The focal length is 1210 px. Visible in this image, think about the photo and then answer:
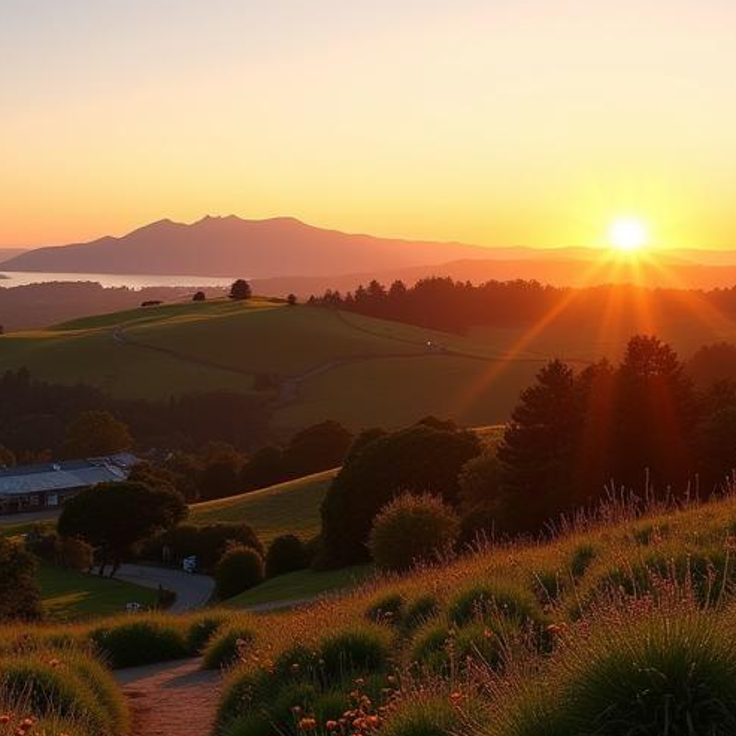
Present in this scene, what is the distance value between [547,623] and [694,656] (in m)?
3.69

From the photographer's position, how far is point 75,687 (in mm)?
13119

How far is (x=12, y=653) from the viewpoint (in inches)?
624

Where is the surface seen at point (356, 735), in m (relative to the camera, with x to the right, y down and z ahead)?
(-0.09, 2.76, 8.95)

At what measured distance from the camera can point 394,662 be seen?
1128cm

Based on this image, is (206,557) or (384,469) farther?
(206,557)

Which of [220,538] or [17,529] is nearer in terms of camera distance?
[220,538]

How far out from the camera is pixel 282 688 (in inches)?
480

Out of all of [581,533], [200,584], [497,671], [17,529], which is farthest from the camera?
[17,529]

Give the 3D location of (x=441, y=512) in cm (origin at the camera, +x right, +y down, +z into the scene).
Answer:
(185, 376, 3127)

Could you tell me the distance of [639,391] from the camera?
121 ft

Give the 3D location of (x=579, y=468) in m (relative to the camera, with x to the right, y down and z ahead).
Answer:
(6.09, 2.95, 35.66)

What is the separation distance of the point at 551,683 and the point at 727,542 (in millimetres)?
4237

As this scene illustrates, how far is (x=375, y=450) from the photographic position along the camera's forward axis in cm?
4787

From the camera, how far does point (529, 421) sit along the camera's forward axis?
37.2m

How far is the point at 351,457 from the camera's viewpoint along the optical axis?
48.6 meters

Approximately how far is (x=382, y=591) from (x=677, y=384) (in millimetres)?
23619

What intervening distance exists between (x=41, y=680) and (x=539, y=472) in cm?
2461

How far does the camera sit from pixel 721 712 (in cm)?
605

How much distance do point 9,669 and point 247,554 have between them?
31909 mm

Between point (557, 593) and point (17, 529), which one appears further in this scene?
point (17, 529)

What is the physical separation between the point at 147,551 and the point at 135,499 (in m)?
5.23

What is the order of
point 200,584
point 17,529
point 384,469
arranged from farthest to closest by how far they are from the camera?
point 17,529 > point 200,584 > point 384,469
